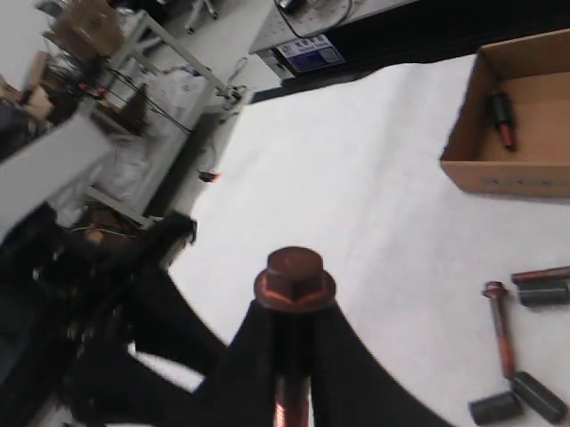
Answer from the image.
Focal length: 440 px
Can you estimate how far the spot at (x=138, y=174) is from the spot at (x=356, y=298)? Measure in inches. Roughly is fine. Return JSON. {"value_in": 88}
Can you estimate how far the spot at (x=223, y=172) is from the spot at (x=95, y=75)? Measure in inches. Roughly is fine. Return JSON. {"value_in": 73}
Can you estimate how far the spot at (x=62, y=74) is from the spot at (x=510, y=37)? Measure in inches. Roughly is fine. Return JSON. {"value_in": 94}
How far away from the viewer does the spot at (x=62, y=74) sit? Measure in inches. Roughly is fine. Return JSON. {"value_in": 93}
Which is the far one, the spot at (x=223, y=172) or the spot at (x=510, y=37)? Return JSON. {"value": "spot at (x=223, y=172)"}
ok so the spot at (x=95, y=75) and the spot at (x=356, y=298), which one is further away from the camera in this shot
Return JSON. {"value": "spot at (x=95, y=75)"}
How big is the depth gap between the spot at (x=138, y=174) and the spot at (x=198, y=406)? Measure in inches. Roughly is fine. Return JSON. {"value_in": 96}
